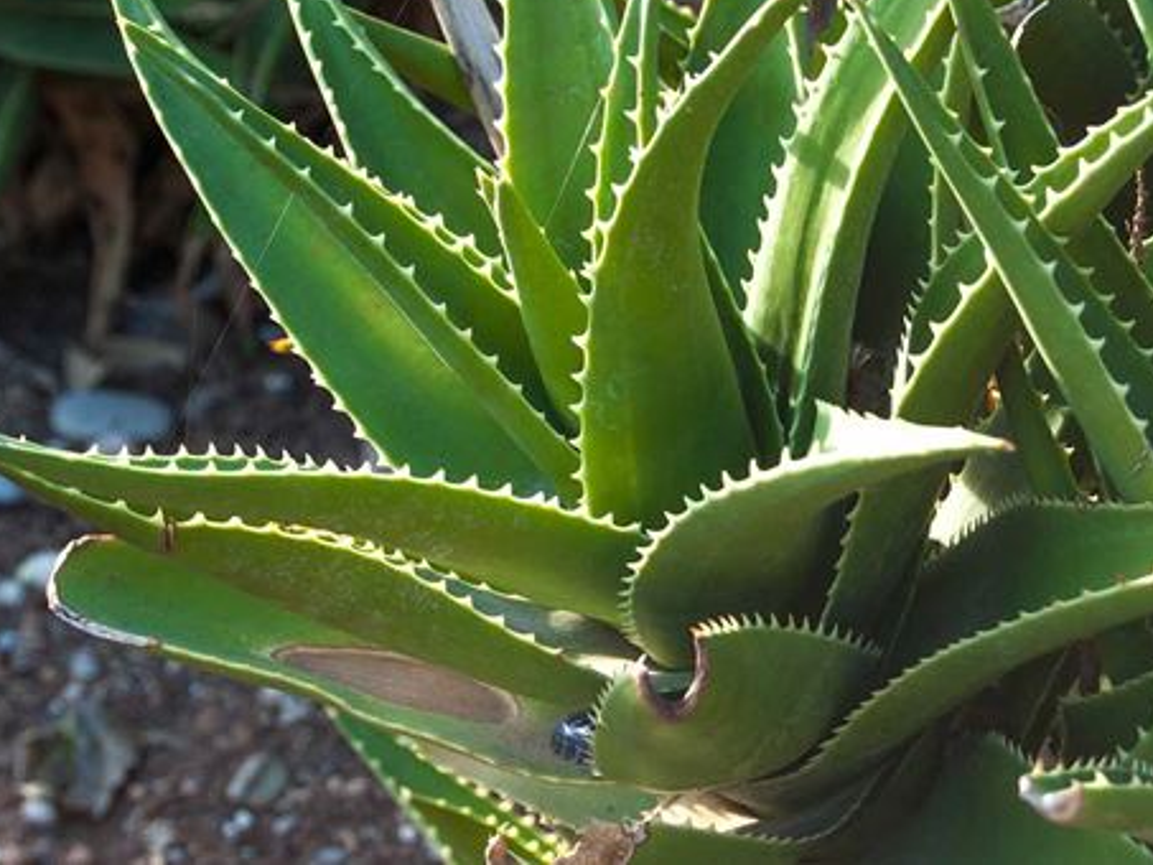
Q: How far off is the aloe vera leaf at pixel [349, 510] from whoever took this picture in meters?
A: 1.28 meters
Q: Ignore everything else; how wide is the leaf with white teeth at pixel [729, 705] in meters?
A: 0.05 meters
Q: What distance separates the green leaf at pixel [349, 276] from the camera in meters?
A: 1.41 meters
